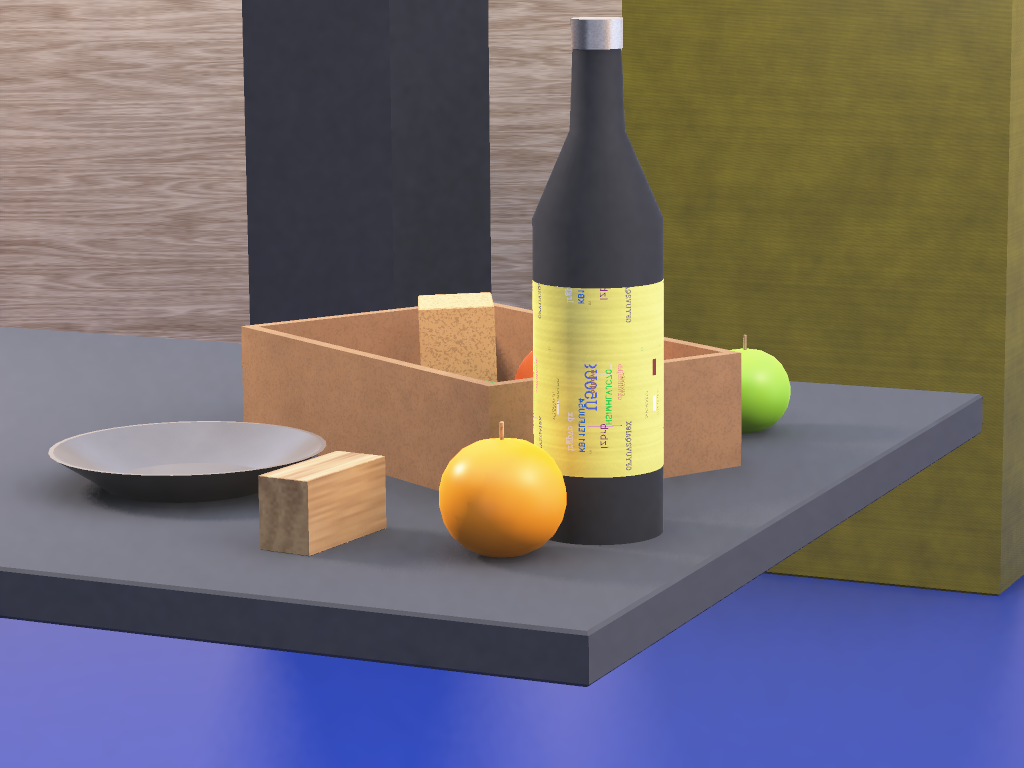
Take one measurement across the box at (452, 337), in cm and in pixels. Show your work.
Real size ~ 4.8 cm
Edge pixels: (420, 339), (494, 336)
Apparent size = sqrt((494 - 420)**2 + (339 - 336)**2) = 74 px
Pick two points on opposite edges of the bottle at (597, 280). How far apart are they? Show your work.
Real size ~ 30.2 cm
Edge pixels: (597, 17), (597, 544)
Apparent size = 544 - 17 = 527 px
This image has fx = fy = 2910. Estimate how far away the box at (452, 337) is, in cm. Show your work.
Depth = focal length * real size / apparent size = 2910 * 4.8 / 74 = 188.8 cm
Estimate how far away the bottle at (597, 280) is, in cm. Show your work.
Depth = focal length * real size / apparent size = 2910 * 30.2 / 527 = 166.8 cm
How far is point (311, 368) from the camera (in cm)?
194.4
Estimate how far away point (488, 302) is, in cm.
191.9
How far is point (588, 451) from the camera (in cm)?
167.4
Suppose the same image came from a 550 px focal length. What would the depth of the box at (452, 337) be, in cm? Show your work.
Depth = focal length * real size / apparent size = 550 * 4.8 / 74 = 35.7 cm
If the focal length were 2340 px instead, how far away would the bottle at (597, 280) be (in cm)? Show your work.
Depth = focal length * real size / apparent size = 2340 * 30.2 / 527 = 134.1 cm
